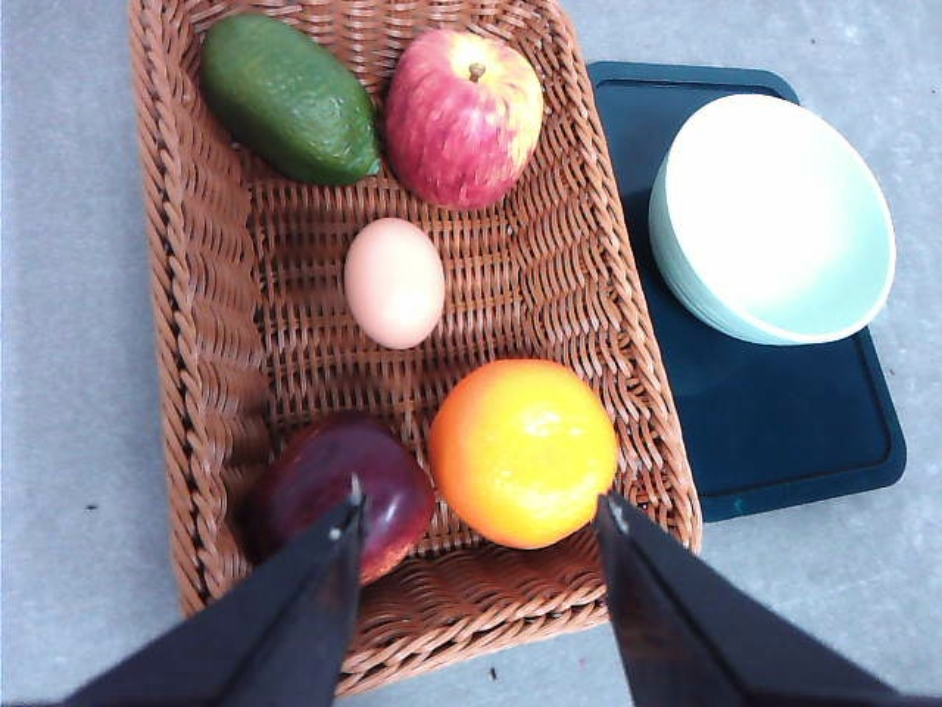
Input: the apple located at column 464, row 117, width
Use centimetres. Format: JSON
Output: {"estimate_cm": 6.9}
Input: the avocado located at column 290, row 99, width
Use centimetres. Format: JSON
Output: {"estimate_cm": 5.4}
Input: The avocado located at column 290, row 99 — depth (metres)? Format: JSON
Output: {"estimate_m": 0.275}
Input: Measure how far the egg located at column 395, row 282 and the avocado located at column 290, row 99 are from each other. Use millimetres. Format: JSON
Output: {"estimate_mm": 85}
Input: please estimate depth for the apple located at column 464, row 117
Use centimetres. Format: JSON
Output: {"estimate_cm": 27.7}
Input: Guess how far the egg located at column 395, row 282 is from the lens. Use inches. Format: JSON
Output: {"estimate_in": 11.0}
